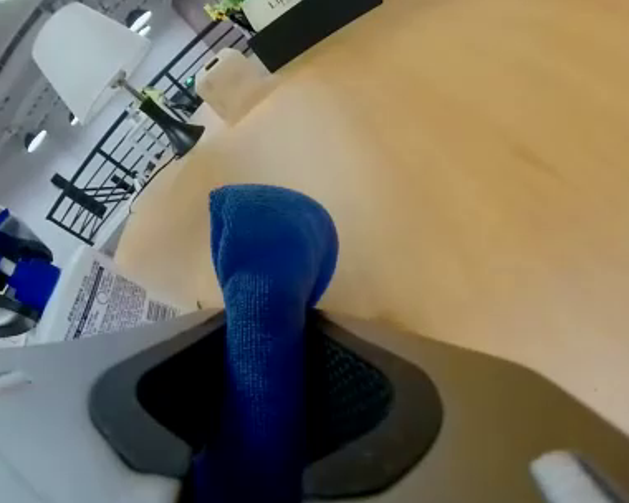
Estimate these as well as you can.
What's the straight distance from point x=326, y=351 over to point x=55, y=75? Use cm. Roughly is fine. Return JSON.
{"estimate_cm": 55}
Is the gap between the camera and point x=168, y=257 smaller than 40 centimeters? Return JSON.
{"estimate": true}
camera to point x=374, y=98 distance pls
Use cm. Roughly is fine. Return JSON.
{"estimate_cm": 21}
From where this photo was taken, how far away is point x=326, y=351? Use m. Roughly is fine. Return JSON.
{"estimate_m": 0.09}
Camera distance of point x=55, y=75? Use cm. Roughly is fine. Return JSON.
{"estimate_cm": 21}
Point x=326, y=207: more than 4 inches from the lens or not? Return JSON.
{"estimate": true}
